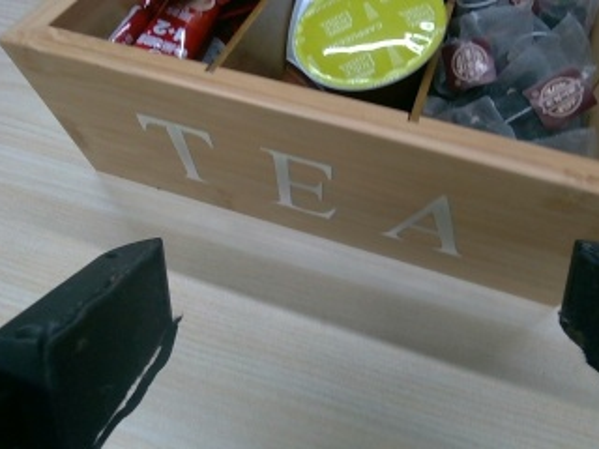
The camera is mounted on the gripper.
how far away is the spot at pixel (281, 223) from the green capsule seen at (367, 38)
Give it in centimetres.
9 cm.

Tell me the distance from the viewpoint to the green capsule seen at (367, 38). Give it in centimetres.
14 cm.

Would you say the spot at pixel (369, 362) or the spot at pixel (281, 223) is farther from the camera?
The spot at pixel (281, 223).

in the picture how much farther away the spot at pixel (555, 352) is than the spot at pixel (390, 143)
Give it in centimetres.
3 cm.

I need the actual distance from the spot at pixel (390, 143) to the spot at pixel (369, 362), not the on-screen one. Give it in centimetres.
9 cm.

